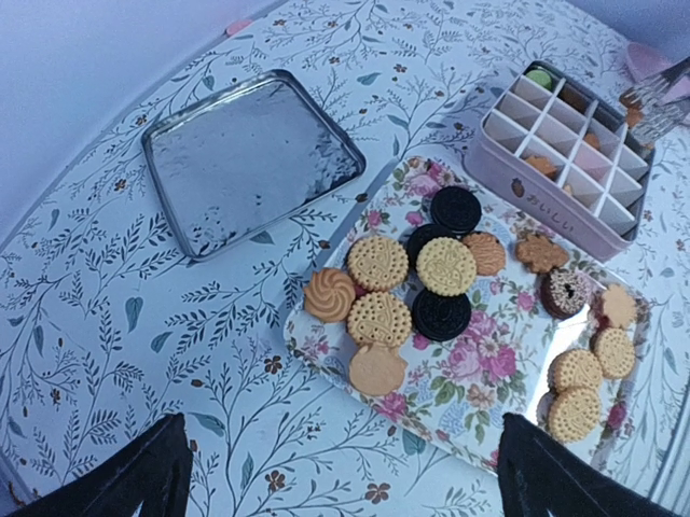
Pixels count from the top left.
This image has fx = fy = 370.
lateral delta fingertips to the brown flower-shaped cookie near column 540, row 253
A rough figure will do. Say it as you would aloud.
Right by seventeen centimetres
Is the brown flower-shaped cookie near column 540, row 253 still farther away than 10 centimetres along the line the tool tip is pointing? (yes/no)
Yes
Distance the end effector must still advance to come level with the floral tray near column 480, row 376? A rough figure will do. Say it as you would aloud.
Thirteen centimetres
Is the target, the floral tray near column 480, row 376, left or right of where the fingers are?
Right
